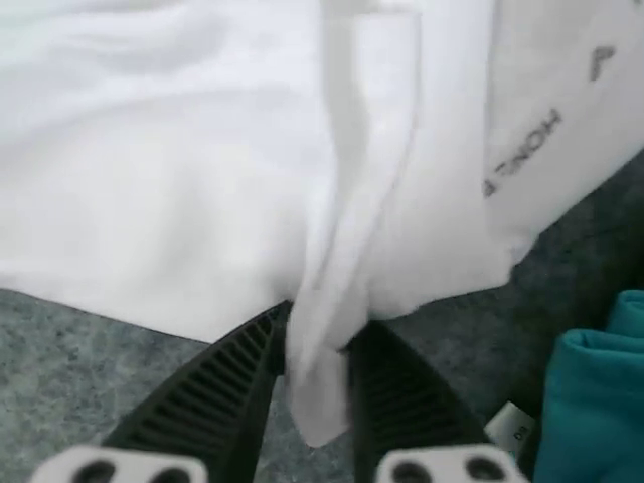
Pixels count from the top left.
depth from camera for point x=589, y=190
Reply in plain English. The distance between the lens and point x=589, y=190 is 110 mm.
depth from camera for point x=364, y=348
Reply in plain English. The distance between the lens and point x=364, y=348 is 110 mm.
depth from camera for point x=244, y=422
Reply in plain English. The distance between the lens and point x=244, y=422 is 88 mm.
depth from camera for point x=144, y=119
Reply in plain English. The distance between the lens and point x=144, y=119 is 112 mm.
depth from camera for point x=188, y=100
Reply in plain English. The distance between the lens and point x=188, y=100 is 111 mm.
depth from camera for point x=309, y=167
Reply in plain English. The distance between the lens and point x=309, y=167 is 115 mm.
